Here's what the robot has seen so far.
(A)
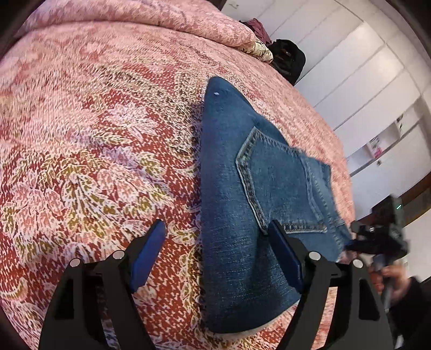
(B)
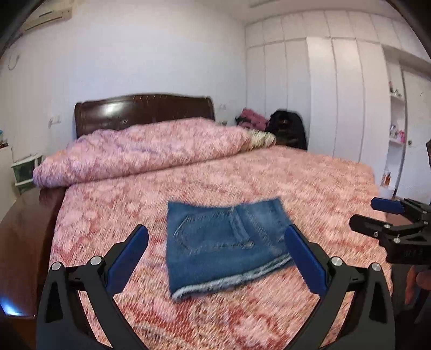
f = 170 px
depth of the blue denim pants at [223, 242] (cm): 28.7
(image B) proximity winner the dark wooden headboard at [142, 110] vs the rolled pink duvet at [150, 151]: rolled pink duvet
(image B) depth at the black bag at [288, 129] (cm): 203.2
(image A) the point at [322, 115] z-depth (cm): 178.9
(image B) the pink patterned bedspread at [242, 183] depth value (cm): 65.2
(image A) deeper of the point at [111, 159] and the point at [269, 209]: point at [269, 209]
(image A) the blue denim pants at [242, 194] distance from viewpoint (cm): 12.2
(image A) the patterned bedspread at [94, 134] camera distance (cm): 10.7
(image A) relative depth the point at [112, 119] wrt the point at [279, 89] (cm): -54.7
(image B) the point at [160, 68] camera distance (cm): 165.3
